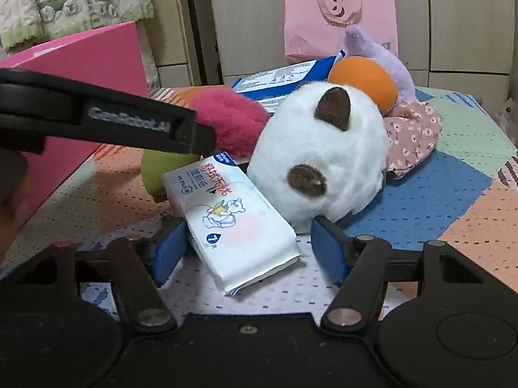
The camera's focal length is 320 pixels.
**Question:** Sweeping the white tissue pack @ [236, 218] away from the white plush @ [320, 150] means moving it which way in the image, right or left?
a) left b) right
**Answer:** a

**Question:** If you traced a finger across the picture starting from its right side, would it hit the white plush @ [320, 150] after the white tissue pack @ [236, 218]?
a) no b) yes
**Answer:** a

